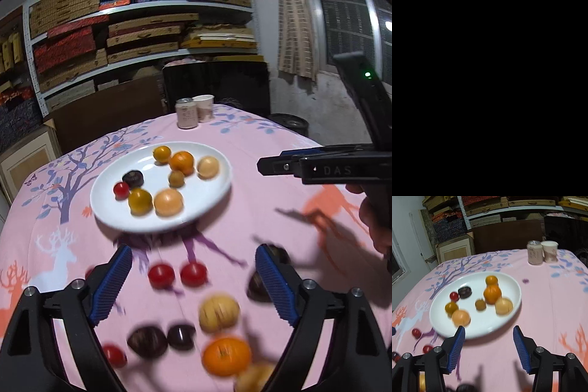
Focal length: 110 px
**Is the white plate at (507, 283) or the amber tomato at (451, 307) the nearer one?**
amber tomato

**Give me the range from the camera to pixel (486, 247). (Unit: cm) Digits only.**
131.5

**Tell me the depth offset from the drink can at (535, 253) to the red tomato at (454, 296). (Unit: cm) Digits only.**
-6.8

